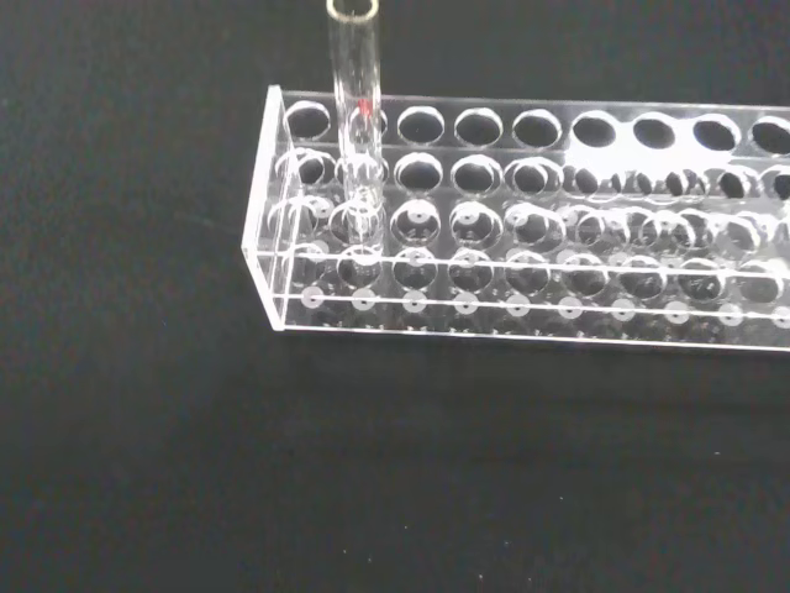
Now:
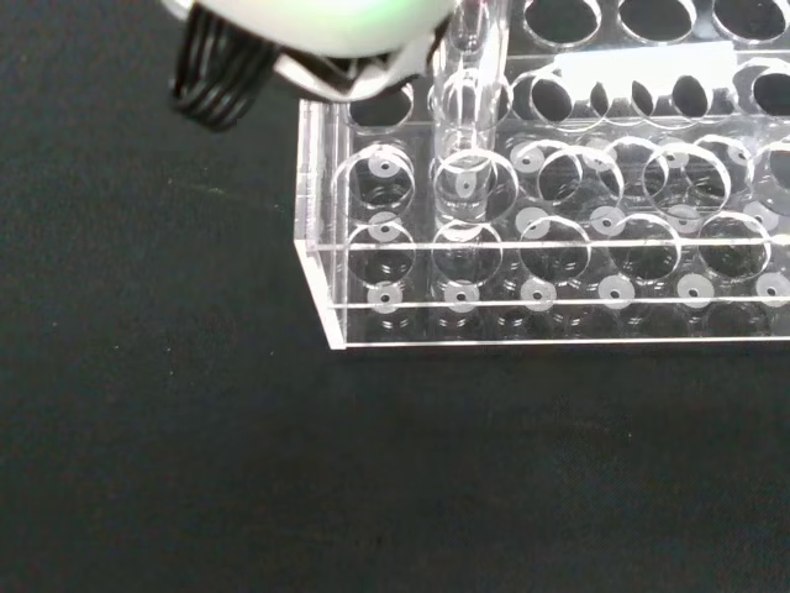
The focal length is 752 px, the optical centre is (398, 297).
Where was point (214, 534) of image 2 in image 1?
[185, 444]
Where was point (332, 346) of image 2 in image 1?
[274, 328]
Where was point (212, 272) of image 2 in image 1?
[198, 275]
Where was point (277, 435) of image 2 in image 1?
[232, 384]
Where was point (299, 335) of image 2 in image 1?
[253, 320]
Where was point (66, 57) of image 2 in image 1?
[108, 125]
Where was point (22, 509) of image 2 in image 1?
[58, 423]
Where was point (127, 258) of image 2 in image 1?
[141, 264]
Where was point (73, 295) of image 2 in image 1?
[102, 287]
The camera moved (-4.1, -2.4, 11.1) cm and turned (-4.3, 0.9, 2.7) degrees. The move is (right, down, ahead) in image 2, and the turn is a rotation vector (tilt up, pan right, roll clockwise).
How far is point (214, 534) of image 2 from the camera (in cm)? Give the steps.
Same point in image 1: (185, 444)
Lens distortion: small
With the camera's turn undone = (185, 444) rotated by (4.3, -0.9, -2.7) degrees = (181, 397)
Disparity in y = 397 - 534 = -137 px
Pixels from centre = 397 - 297 = 100 px
Depth = (focal length * move down - pixels from centre * move ahead) / disparity = (752 * (-2.4) - 100 * 11.1) / (-137) = (-1804.8 - 1110) / (-137) = -2914.8 / (-137) = 21.3 cm
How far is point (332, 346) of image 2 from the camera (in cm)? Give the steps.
Same point in image 1: (274, 328)
Lens distortion: small
With the camera's turn undone = (274, 328) rotated by (4.3, -0.9, -2.7) degrees = (262, 278)
Disparity in x = 262 - 332 = -70 px
Pixels from centre = 262 - 398 = -136 px
Depth = (focal length * move right - pixels from centre * move ahead) / disparity = (752 * (-4.1) - (-136) * 11.1) / (-70) = (-3083.2 - (-1509.6)) / (-70) = -1573.6 / (-70) = 22.5 cm
